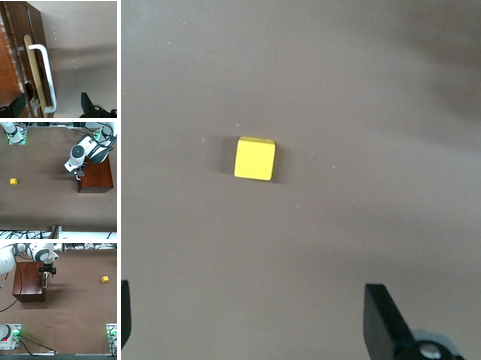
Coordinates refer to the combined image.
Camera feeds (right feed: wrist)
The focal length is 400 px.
[request] I need the width of the block @ (255, 160). [cm] Answer in a sentence.
[reply] Edge to edge, the block @ (255, 160) spans 5.4 centimeters.
[request] distance camera the block @ (255, 160)
[cm] Answer in a sentence.
[reply] The estimated depth of the block @ (255, 160) from the camera is 52.9 centimeters.
